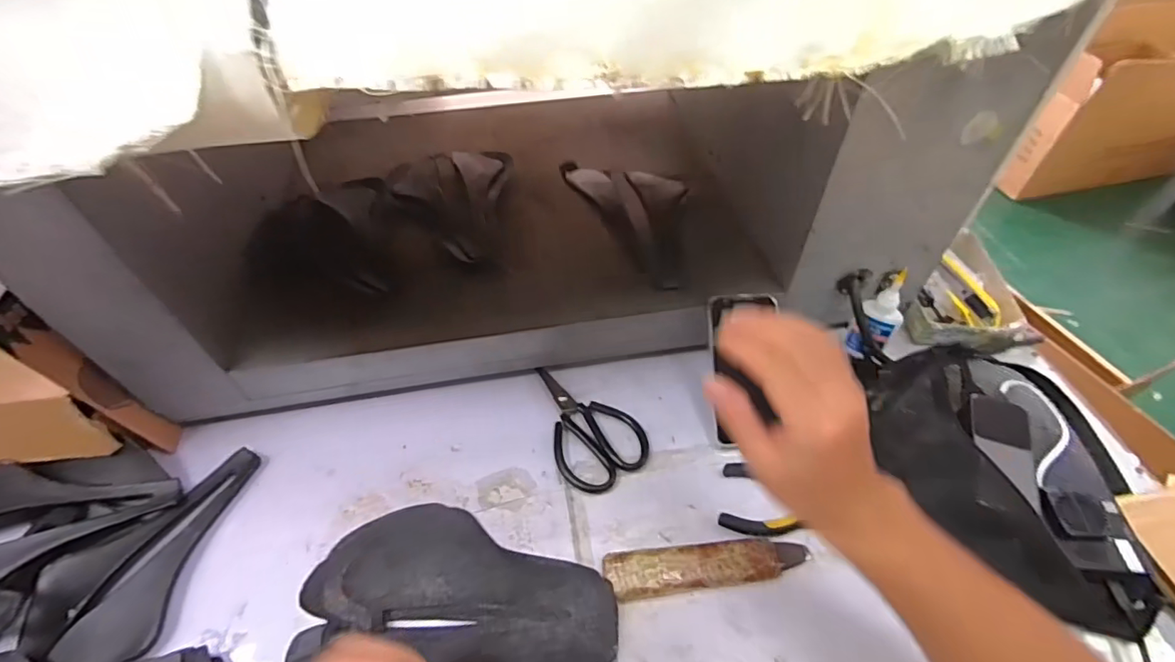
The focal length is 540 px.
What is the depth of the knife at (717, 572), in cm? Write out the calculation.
Edges: (603, 576), (808, 554)
Physical span parallel to the image plane ~ 19.1 cm
Span in the image = sqrt((808 - 603)**2 + (576 - 554)**2) = 206 px
Depth = focal length * physical span / span in the image = 540 * 19.1 / 206 = 50.1 cm
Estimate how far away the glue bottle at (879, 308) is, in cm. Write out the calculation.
Edges: (900, 269), (861, 358)
Physical span parallel to the image plane ~ 11.0 cm
Span in the image = sqrt((900 - 861)**2 + (358 - 269)**2) = 97 px
Depth = focal length * physical span / span in the image = 540 * 11.0 / 97 = 61.2 cm
